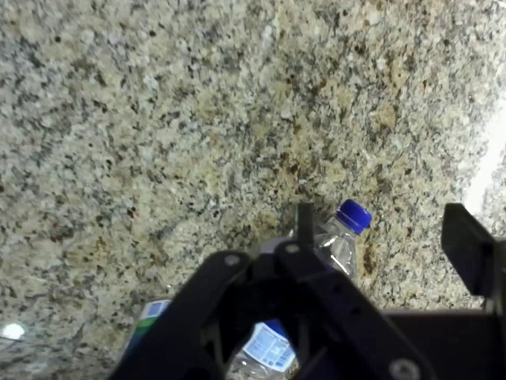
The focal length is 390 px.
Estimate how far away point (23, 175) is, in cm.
33.4
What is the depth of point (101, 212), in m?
0.352
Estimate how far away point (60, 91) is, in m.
0.329
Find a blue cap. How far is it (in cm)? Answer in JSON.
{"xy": [352, 214], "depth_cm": 35.1}
